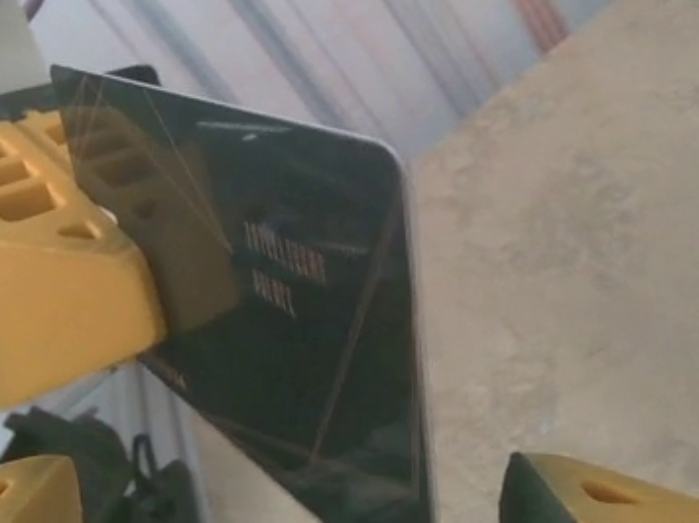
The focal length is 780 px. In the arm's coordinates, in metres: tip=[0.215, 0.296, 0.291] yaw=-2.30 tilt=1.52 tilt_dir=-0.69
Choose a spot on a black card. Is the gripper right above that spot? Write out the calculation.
Black card: at (264, 221)
Where the gripper would land: (306, 503)
Offset right in the image ≈ 0.015 m (as if seen from straight overhead; perspective puts the point's pixel left of the landing spot)
Offset up in the image ≈ 0.011 m
Image right, in the arm's axes = (cos(yaw), sin(yaw)) = (cos(-2.30), sin(-2.30)) = (-0.666, -0.746)
Image up, in the arm's axes = (-sin(yaw), cos(yaw)) = (0.746, -0.666)
Move = offset right × image right + offset up × image up = 0.015 × (-0.666, -0.746) + 0.011 × (0.746, -0.666) = (-0.002, -0.019) m
New position = tip + move = (0.215, 0.296) + (-0.002, -0.019) = (0.213, 0.277) m
Length of the move = √((-0.002)² + (-0.019)²) = 0.019 m
Lined up (within 0.02 m)? 0.019 < 0.02, so yes
